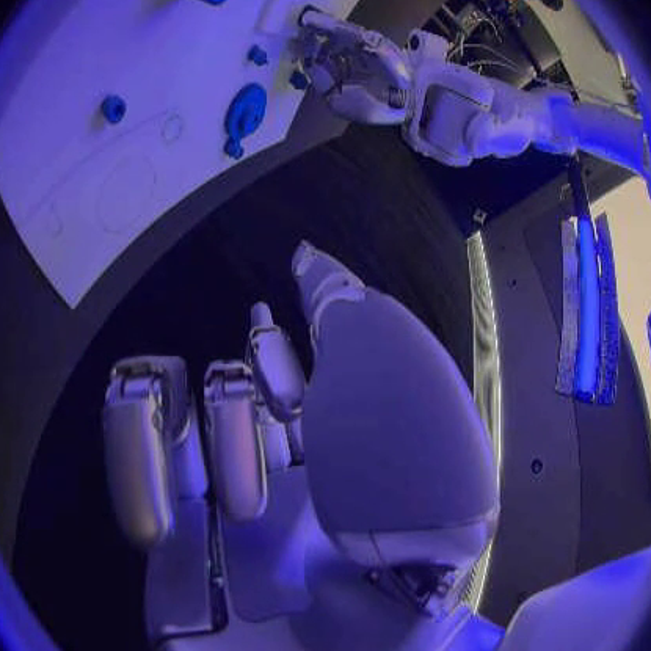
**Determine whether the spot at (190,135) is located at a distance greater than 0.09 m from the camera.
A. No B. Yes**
B

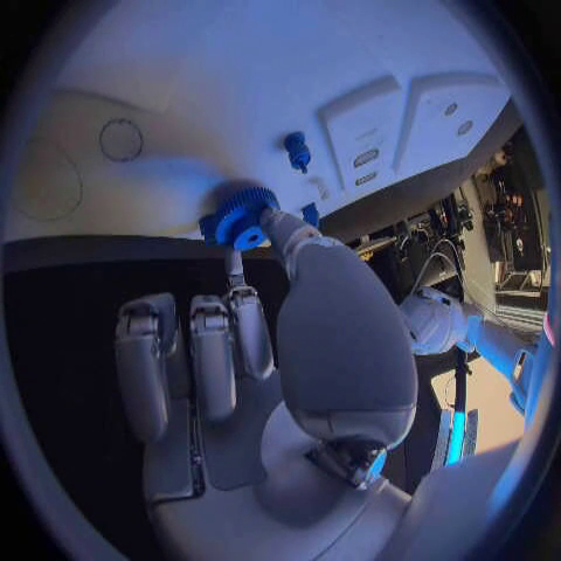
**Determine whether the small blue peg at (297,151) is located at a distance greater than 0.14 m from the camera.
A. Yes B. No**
B

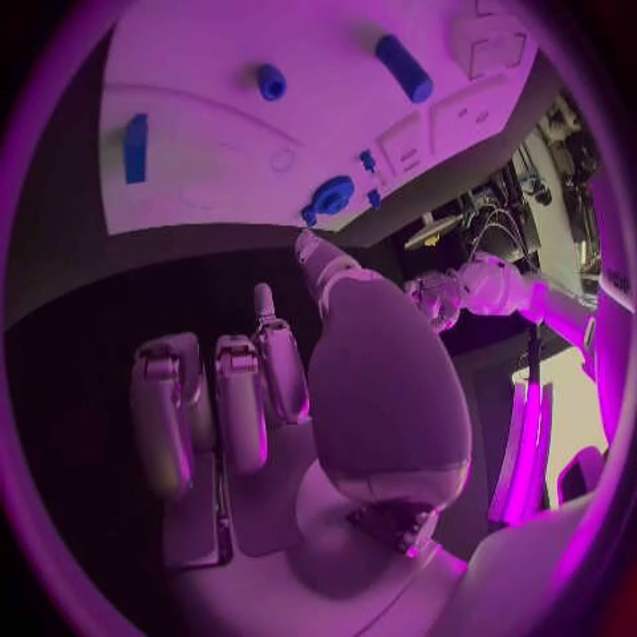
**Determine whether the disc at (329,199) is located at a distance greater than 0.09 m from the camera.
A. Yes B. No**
A

